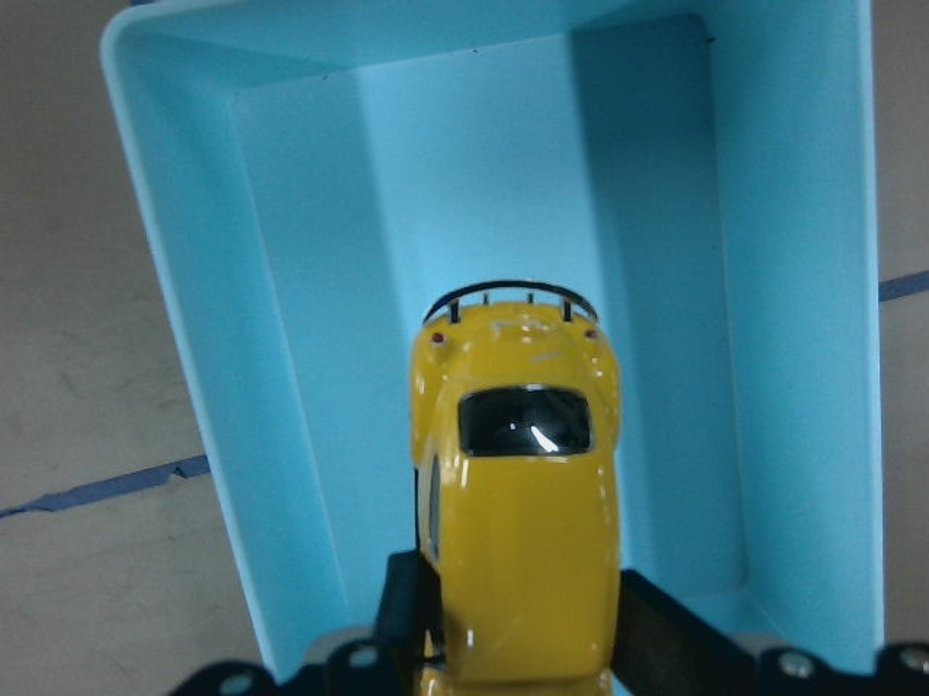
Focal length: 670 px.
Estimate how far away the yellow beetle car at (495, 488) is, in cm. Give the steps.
Physical size ≈ 4.4 cm
Endpoints: (417, 488), (614, 488)
Size in pixels = 614 - 417 = 197 px
Distance from the camera = focal length · physical size / size in pixels = 670 · 4.4 / 197 = 15.0 cm
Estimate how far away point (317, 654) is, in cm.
11.2
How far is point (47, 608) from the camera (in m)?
0.36
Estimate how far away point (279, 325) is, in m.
0.32
